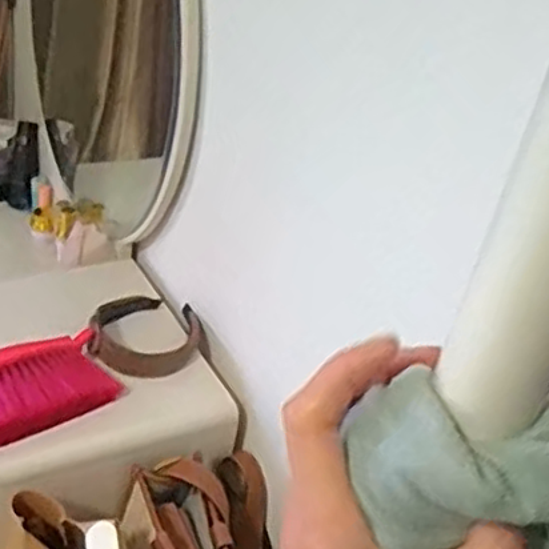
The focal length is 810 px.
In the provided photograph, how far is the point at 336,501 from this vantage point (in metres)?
0.296

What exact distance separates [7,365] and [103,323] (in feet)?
0.574

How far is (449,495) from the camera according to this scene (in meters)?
0.277

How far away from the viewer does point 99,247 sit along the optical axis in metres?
1.147

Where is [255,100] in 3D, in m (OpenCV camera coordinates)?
(-0.025, -0.198, 0.953)

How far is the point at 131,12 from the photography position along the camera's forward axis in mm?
1517

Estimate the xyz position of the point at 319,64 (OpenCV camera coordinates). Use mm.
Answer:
(45, -228, 924)

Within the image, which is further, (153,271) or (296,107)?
(153,271)

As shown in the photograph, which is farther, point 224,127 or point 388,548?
point 224,127

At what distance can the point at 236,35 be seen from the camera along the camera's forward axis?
917mm

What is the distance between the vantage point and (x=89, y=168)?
1587 mm

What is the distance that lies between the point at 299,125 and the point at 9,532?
55.9 cm

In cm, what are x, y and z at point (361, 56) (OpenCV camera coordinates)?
(8.9, -23.2, 91.3)

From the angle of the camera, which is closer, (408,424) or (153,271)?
(408,424)

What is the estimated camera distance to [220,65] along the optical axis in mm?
940

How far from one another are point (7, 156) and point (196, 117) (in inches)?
22.58

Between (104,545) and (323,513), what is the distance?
0.543 metres

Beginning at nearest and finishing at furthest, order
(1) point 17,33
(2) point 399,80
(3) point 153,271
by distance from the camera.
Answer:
(2) point 399,80
(3) point 153,271
(1) point 17,33

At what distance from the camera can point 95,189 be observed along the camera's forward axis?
1.568m

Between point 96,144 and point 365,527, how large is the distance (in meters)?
1.399

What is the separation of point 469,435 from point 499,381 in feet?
0.071

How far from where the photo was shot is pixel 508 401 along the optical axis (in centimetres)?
28.9

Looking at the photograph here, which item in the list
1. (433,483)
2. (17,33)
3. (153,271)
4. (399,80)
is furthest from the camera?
(17,33)
